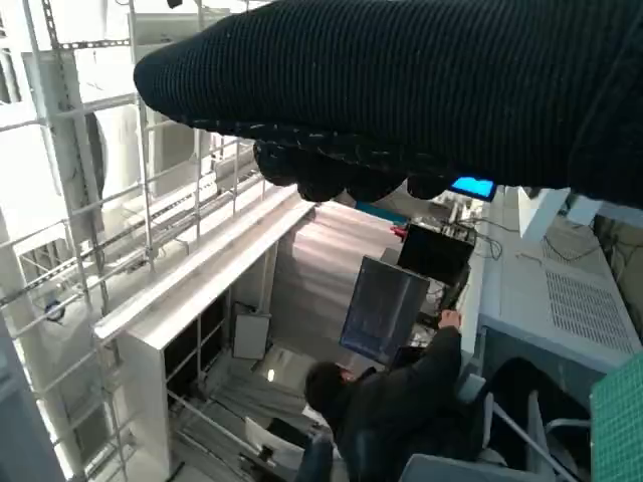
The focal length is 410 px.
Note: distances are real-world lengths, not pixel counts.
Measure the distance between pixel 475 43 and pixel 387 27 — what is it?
0.043ft

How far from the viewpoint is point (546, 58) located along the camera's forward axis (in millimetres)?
52

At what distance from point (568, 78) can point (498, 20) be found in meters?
0.012

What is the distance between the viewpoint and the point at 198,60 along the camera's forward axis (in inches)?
2.91

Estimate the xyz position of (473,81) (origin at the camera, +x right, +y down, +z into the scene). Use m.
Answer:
(0.021, -0.022, 0.056)

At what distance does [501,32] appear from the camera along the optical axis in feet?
0.178

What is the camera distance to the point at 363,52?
6.1cm

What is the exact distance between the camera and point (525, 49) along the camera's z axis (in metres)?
0.053

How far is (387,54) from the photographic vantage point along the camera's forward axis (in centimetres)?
6.0

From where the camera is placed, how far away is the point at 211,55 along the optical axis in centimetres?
7.3

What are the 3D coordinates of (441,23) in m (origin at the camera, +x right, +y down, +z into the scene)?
(0.017, -0.031, 0.057)

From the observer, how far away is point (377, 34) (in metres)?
0.060
